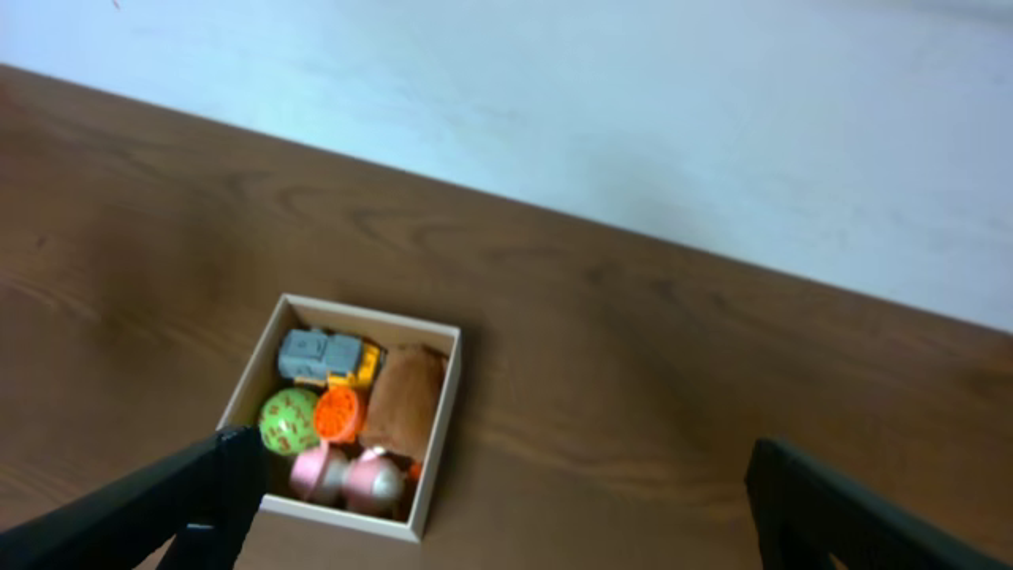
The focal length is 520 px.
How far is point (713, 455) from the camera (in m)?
0.56
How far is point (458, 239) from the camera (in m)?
0.70
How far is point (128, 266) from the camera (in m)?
0.65
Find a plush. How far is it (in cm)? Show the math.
Location: (409, 380)
Endpoints: (390, 451), (419, 345)
Size in the image = sqrt((419 - 390)^2 + (451 - 345)^2) = 110 px
Real size ≈ 10.4 cm
Depth = focal length * real size / size in the image = 520 * 10.4 / 110 = 49.2 cm
